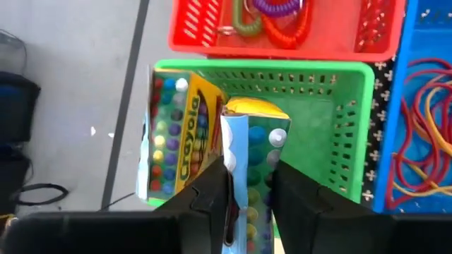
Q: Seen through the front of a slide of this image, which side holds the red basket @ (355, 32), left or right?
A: Right
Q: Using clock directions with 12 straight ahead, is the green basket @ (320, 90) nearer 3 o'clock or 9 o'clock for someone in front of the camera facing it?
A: 9 o'clock
